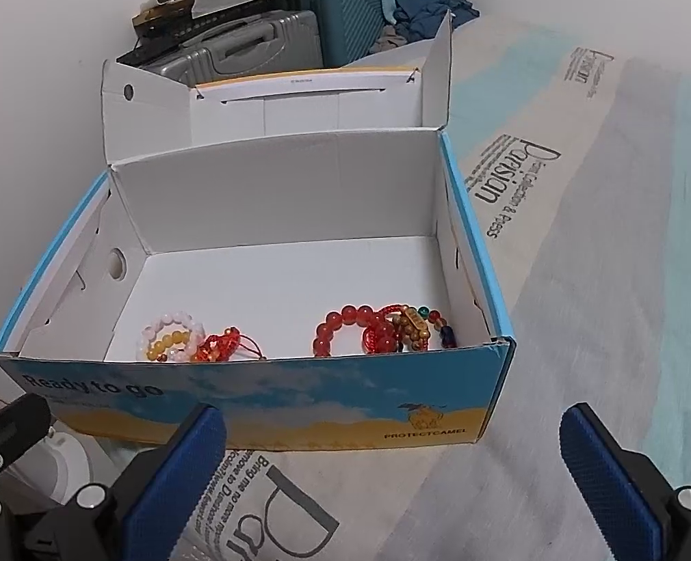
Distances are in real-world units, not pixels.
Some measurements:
range point [345, 201] to point [336, 300]	98 millimeters.
box position in the image	[262, 401]
range to the bed cover at [659, 291]	340 millimeters.
